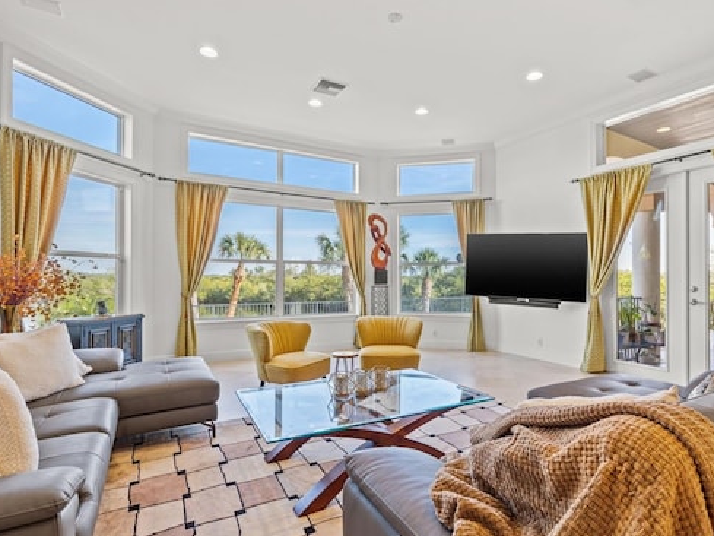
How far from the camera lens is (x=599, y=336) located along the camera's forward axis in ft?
15.1

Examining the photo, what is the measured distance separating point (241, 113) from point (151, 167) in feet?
4.22

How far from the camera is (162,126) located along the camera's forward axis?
5197 millimetres

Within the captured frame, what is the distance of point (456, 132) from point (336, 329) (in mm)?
3463

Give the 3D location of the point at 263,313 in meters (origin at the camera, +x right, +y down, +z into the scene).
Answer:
(-1.35, 0.67, 6.01)

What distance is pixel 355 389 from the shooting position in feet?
8.75

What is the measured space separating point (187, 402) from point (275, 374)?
3.17 feet

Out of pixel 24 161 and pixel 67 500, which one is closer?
pixel 67 500

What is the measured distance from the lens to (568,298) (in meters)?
4.75

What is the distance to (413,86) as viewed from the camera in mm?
4413

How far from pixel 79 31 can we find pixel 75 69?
0.66 metres

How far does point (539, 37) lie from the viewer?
3.44 metres

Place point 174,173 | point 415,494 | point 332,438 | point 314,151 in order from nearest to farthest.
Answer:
point 415,494, point 332,438, point 174,173, point 314,151

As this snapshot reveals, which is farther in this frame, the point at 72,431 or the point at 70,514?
the point at 72,431

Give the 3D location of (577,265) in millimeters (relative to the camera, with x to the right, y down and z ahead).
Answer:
(2655, -34, 4717)

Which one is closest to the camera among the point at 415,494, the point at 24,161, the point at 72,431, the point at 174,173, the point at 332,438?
the point at 415,494

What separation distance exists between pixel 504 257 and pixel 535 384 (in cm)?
178

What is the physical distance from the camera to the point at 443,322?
21.0ft

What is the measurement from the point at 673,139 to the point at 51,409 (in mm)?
5786

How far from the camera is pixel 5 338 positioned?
2658 mm

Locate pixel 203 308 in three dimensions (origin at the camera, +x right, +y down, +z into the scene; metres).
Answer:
(-2.06, 0.56, 5.60)

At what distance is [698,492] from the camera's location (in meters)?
0.67

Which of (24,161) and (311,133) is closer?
(24,161)
